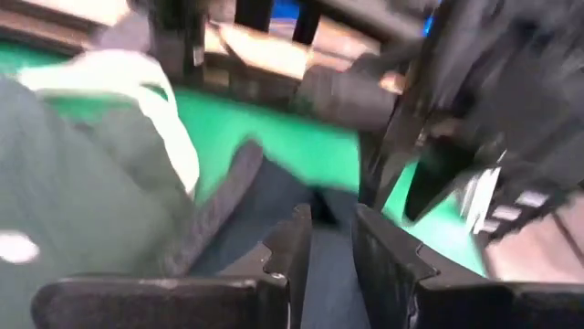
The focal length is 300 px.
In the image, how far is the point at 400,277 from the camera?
63 millimetres

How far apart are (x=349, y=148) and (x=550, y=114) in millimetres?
239

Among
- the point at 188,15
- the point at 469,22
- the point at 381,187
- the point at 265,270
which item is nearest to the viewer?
the point at 265,270

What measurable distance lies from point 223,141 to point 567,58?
264 mm

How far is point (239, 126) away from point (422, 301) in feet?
0.97

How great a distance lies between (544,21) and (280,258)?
164 mm

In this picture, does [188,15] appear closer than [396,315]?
No

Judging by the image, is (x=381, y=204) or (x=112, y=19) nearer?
(x=381, y=204)

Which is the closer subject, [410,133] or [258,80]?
[410,133]

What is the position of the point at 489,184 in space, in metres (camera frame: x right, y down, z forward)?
(0.223, 0.019, 0.335)

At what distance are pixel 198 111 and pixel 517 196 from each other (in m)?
0.46

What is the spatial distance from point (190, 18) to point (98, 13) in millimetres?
147

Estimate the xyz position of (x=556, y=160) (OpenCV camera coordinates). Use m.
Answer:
(0.125, -0.003, 0.140)

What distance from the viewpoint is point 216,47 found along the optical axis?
0.36 meters

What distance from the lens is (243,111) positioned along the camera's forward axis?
347mm

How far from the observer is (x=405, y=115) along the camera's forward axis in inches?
6.49

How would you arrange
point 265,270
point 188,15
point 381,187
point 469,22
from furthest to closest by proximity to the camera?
1. point 188,15
2. point 381,187
3. point 469,22
4. point 265,270

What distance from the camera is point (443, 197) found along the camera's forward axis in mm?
206

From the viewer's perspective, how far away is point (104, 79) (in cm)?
29.8

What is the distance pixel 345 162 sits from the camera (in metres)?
0.34

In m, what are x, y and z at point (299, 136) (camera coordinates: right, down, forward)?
(0.006, -0.036, 0.347)

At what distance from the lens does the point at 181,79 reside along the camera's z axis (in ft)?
1.10

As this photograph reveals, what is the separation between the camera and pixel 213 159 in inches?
11.37
